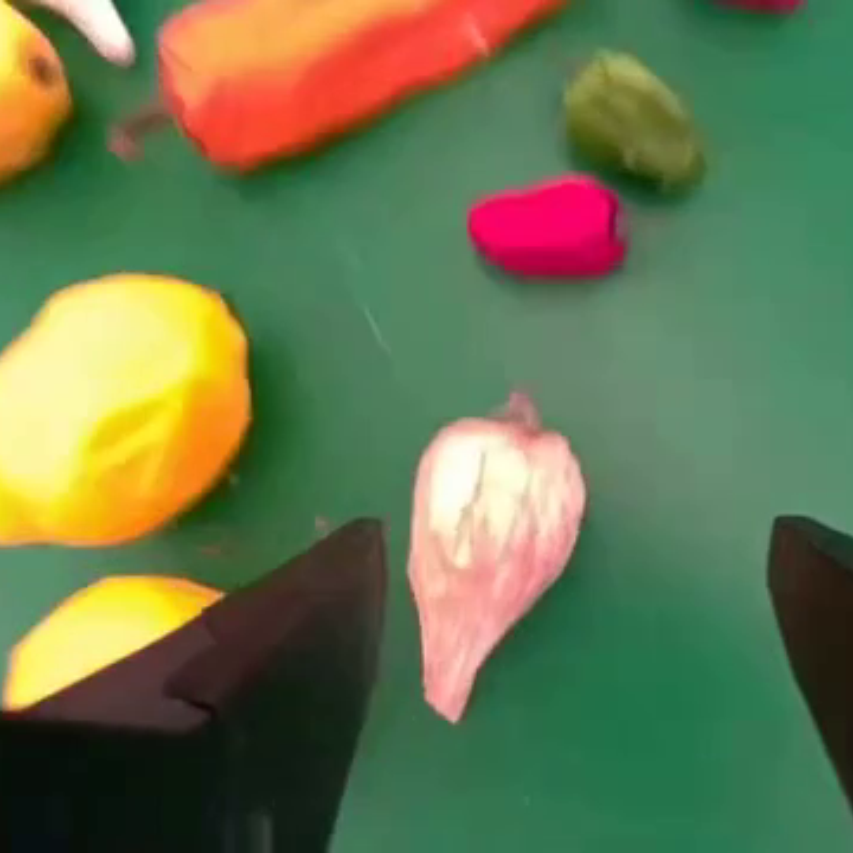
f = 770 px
- From the camera's view, which side of the lemon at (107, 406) should you push, right or left, to slide it away from the garlic bulb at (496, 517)?
- right
- Looking through the camera, which side of the garlic bulb does the lemon not sit on, left or right?
- right
